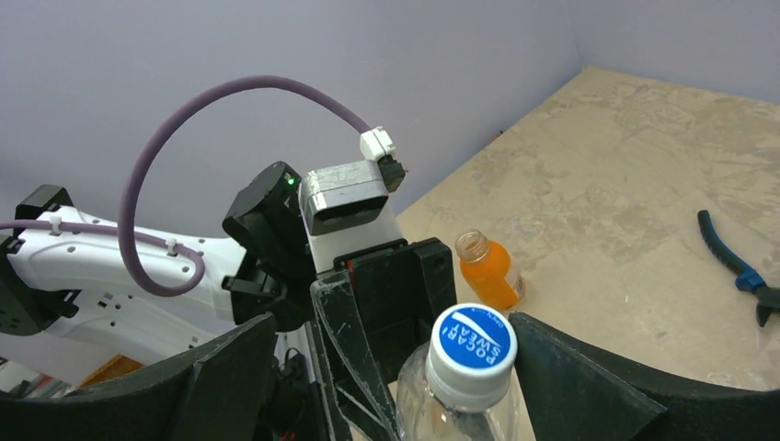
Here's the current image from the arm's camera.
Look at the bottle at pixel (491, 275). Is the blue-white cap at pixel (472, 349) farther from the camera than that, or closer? closer
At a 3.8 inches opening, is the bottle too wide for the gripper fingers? no
